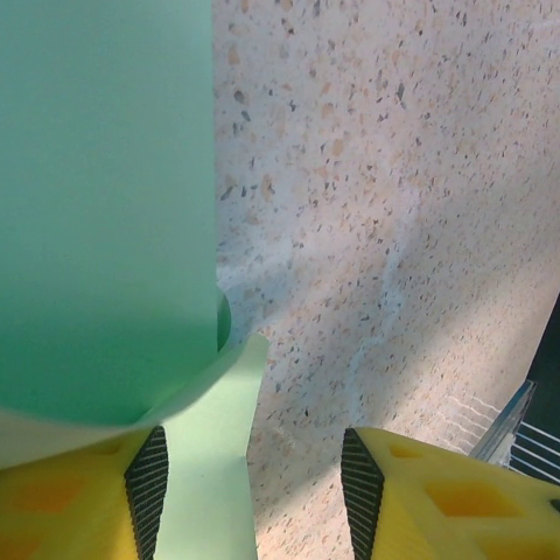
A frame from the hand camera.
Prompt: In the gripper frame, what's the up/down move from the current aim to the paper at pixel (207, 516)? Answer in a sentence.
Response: Offset is 36 millimetres down.

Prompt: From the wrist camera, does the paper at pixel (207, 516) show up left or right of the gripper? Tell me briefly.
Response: Left, that's it.

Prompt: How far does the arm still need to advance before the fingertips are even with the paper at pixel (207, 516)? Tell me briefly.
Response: 10 millimetres or so.

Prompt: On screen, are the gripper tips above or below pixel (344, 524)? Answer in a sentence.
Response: The gripper tips appear above pixel (344, 524) in the photo.

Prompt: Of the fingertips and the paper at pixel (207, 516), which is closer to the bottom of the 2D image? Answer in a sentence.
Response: The paper at pixel (207, 516) is nearer the bottom of the 2D image than the fingertips.

